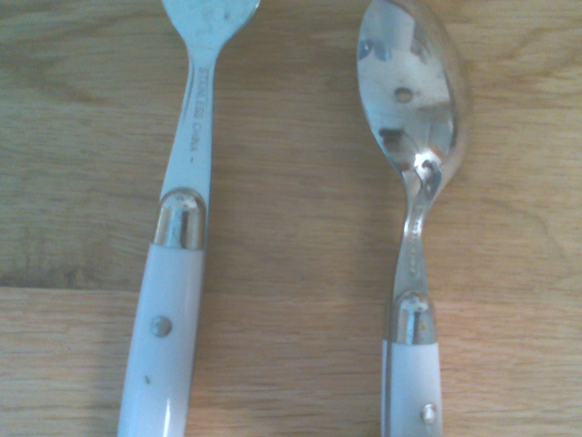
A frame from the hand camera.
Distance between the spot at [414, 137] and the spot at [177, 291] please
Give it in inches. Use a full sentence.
Taking depth into account, the spot at [414, 137] and the spot at [177, 291] are 2.6 inches apart.
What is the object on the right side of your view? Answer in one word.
Spoon
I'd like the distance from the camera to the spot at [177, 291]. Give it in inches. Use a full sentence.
The distance between the lens and the spot at [177, 291] is 5.0 inches.
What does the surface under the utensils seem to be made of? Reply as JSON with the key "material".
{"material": "wood"}
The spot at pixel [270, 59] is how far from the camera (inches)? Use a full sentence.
Measured from the camera, the spot at pixel [270, 59] is 5.9 inches away.
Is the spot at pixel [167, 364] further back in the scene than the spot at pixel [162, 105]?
no
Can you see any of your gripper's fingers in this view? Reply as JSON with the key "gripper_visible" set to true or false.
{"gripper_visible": false}
